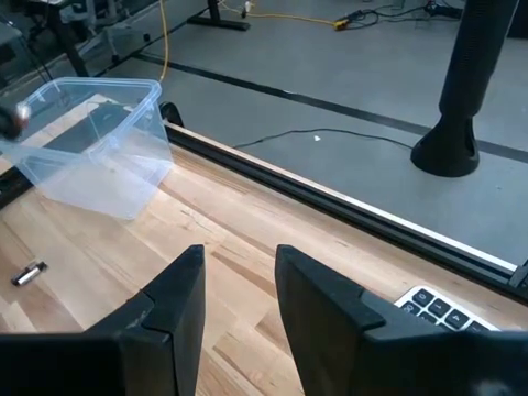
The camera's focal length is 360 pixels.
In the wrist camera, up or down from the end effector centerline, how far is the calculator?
0.171 m down
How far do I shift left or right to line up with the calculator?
0.205 m right
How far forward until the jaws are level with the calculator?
about 0.208 m
